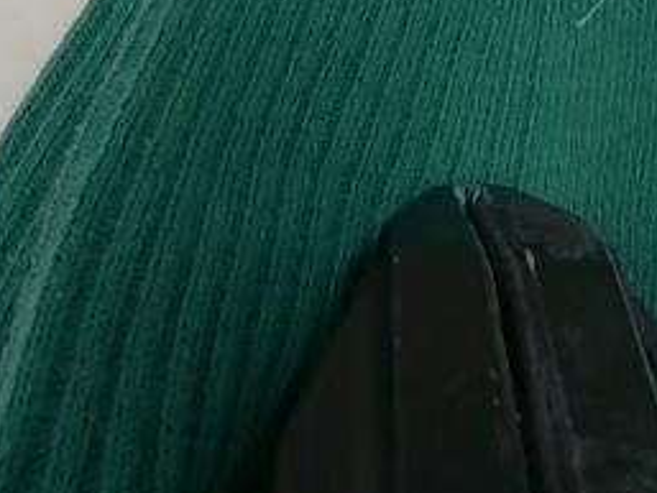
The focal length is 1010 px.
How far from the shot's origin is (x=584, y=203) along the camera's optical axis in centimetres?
10.1

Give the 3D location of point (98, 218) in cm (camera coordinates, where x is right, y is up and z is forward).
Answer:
(-1.8, 0.2, 7.9)

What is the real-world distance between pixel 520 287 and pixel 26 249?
0.126 feet

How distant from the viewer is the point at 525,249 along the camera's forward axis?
0.074m

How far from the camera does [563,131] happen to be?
10.4cm

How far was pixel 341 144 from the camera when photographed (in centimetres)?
9.3

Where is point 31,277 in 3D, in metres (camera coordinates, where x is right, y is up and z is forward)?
(-0.022, -0.002, 0.078)

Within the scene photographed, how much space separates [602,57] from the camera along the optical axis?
0.353 ft

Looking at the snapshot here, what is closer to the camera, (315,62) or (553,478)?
(553,478)

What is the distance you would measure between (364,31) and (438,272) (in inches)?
1.36

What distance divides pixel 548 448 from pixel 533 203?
0.086 feet

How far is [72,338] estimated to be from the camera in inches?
2.98

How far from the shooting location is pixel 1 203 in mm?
84

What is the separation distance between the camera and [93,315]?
0.077 meters

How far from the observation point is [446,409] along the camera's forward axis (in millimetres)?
63

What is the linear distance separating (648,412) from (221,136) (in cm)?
4.2

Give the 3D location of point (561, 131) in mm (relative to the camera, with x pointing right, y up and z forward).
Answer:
(24, 12, 104)

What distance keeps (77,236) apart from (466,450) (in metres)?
0.034

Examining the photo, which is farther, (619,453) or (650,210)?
(650,210)
